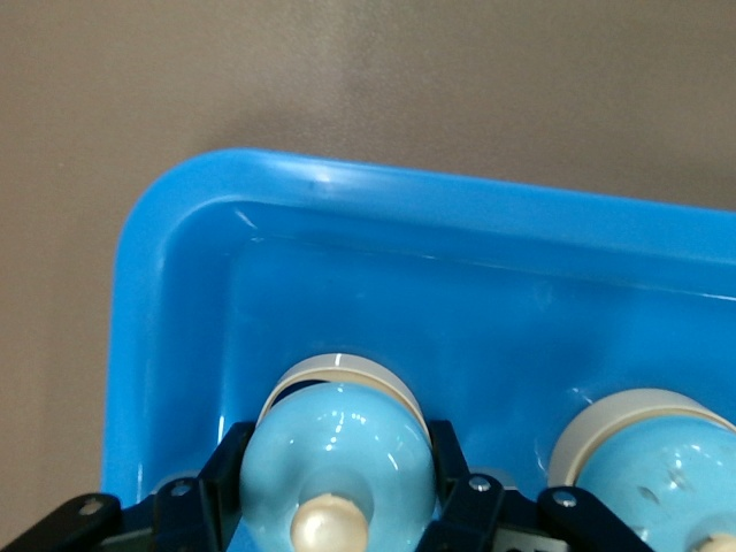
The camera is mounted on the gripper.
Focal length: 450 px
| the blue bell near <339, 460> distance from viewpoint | 4.6 inches |
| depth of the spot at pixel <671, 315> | 5.8 inches |
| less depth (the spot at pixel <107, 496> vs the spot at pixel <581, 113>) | the spot at pixel <107, 496> |
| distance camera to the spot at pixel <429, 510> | 4.9 inches |
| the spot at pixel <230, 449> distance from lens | 5.3 inches |
